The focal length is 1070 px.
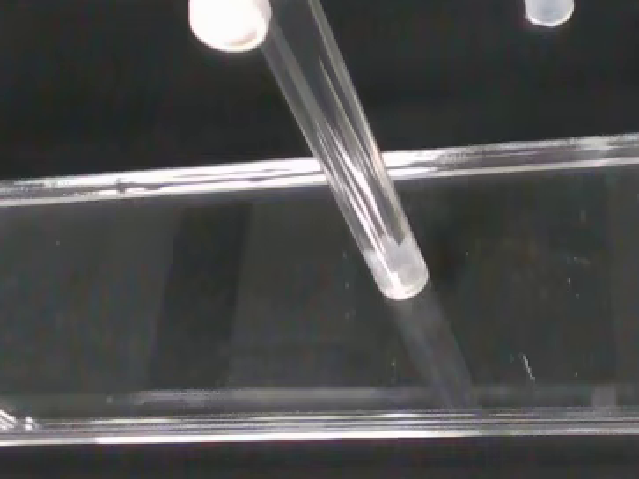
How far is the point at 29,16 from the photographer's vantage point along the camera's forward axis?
0.444 m

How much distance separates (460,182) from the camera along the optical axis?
34.5cm

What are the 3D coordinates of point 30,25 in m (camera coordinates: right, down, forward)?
(-0.114, -0.085, 0.441)

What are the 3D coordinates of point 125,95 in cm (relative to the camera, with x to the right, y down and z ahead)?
(-7.1, -5.3, 40.7)

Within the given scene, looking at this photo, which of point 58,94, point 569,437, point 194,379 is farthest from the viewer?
point 58,94

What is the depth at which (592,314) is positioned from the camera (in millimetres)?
309

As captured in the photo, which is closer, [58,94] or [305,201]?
[305,201]

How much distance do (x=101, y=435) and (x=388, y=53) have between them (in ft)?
0.538

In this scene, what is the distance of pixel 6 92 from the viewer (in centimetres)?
42.5

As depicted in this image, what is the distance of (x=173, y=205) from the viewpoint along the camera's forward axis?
1.221 ft

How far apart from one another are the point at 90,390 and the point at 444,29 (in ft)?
0.570

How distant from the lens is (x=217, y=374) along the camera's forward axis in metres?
0.333

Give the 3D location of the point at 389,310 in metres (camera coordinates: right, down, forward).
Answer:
(0.021, 0.022, 0.327)

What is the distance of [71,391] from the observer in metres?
0.344

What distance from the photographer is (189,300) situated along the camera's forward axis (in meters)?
0.350

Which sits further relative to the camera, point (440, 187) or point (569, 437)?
point (440, 187)

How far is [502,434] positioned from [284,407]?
66mm

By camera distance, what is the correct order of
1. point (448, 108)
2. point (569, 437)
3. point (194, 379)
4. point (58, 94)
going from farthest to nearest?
point (58, 94) > point (448, 108) > point (194, 379) > point (569, 437)

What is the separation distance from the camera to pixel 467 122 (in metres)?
0.359

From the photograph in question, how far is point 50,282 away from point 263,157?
82 mm

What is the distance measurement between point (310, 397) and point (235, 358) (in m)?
0.029

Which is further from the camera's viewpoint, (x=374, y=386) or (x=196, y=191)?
(x=196, y=191)

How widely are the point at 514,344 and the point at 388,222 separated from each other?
0.054m
